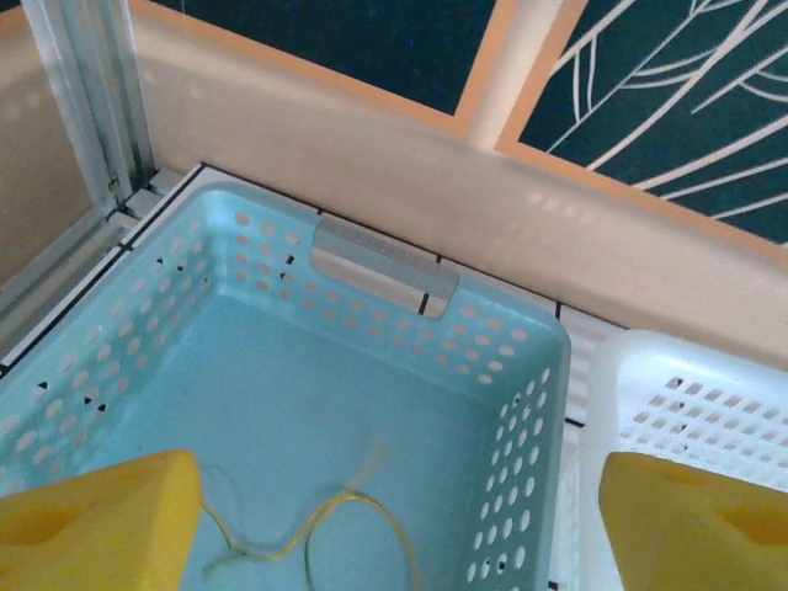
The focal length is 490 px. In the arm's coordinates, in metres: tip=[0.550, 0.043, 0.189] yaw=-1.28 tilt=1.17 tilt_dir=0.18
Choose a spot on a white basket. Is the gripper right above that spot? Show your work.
White basket: pixel (671, 399)
Going straight down, the gripper lands: below the image
Error right in the image ≈ 0.167 m
Error up in the image ≈ 0.085 m
Image right, in the arm's axes = (cos(yaw), sin(yaw)) = (cos(-1.28), sin(-1.28)) = (0.287, -0.958)
Image up, in the arm's axes = (-sin(yaw), cos(yaw)) = (0.958, 0.287)
Move = error right × image right + error up × image up = 0.167 × (0.287, -0.958) + 0.085 × (0.958, 0.287) = (0.129, -0.136) m
Target = tip + move = (0.550, 0.043) + (0.129, -0.136) = (0.679, -0.093) m
Length of the move = √(0.129² + (-0.136)²) = 0.187 m
Lined up (within 0.02 m)? 0.187 ≥ 0.02, so no
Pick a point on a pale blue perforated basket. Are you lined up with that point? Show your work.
Pale blue perforated basket: pixel (214, 345)
Going straight down, the gripper lands: below the image
Error right in the image ≈ -0.068 m
Error up in the image ≈ 0.129 m
Image right, in the arm's axes = (cos(yaw), sin(yaw)) = (cos(-1.28), sin(-1.28)) = (0.287, -0.958)
Image up, in the arm's axes = (-sin(yaw), cos(yaw)) = (0.958, 0.287)
Move = error right × image right + error up × image up = -0.068 × (0.287, -0.958) + 0.129 × (0.958, 0.287) = (0.104, 0.102) m
Target = tip + move = (0.550, 0.043) + (0.104, 0.102) = (0.654, 0.145) m
Length of the move = √(0.104² + 0.102²) = 0.146 m
Lined up (within 0.02 m)? 0.146 ≥ 0.02, so no
